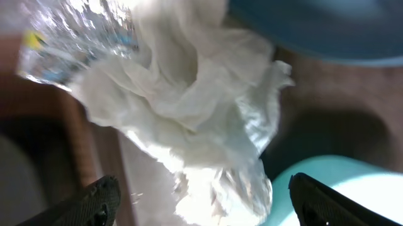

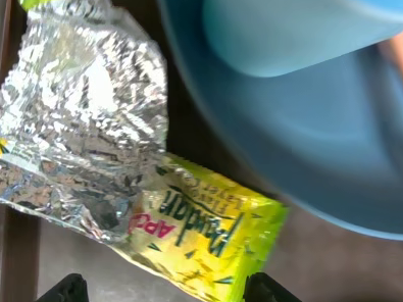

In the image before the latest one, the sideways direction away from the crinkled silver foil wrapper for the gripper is right.
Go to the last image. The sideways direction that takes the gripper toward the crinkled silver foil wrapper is left.
